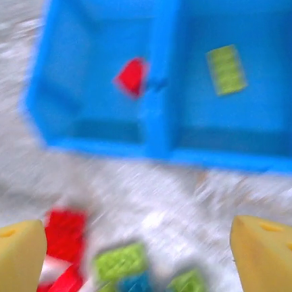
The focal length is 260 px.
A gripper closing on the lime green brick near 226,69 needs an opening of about thirty-eight millimetres.
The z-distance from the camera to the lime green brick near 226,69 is three hundred forty-one millimetres.
